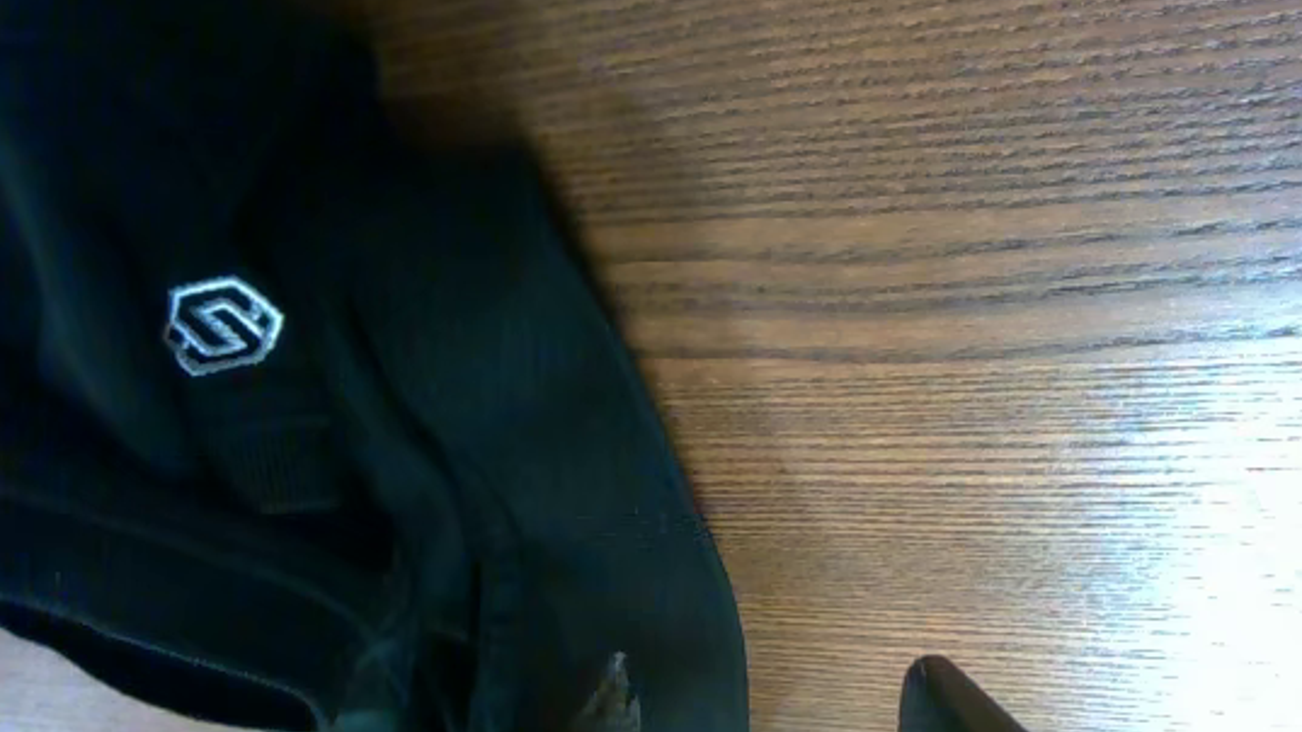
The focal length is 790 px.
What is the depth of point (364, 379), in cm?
14.7
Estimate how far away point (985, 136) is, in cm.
13.0
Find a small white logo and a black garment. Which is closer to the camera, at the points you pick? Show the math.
Small white logo: at (224, 318), depth ≈ 13.0 cm
Black garment: at (347, 536), depth ≈ 15.4 cm
Comparison: 13.0 < 15.4
Closer to the camera: small white logo
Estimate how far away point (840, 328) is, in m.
0.15
